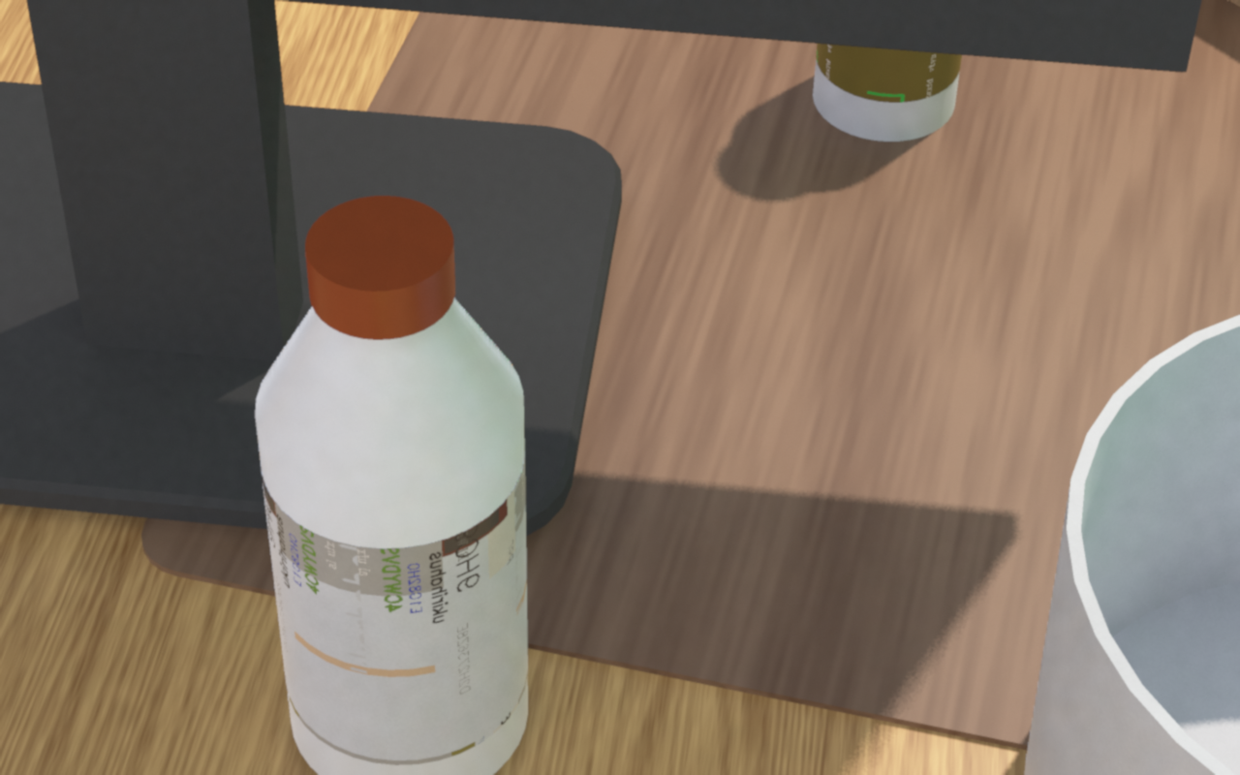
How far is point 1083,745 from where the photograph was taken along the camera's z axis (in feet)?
1.717

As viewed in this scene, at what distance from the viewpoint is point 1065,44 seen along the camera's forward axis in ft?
2.017

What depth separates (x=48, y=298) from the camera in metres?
0.699

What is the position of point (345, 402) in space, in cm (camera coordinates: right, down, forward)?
(-5.6, 0.3, 51.2)

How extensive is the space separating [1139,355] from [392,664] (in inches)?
10.17

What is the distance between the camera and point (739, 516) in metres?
0.657

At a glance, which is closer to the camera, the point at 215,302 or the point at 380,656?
the point at 380,656

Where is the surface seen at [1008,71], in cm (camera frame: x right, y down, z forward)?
(12.4, -10.1, 80.1)

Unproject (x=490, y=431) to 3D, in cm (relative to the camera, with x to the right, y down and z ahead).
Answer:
(-2.7, 0.9, 52.4)

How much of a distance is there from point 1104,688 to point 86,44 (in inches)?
11.51

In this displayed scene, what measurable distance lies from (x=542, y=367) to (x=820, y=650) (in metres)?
0.116

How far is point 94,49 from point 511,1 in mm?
104

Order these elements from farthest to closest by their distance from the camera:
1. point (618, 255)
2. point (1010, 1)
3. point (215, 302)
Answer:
point (618, 255)
point (215, 302)
point (1010, 1)

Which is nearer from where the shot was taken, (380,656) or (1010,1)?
(380,656)

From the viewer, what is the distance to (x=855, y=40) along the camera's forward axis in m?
0.621

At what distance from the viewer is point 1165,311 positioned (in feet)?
2.357

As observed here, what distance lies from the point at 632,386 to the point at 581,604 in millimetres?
82

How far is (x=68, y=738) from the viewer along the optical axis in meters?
0.602

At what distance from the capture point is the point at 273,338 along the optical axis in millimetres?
677

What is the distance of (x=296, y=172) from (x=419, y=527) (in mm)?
243

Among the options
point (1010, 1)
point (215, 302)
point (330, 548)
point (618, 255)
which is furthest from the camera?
point (618, 255)

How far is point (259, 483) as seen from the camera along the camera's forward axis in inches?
25.53

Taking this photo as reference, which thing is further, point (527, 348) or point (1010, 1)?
point (527, 348)
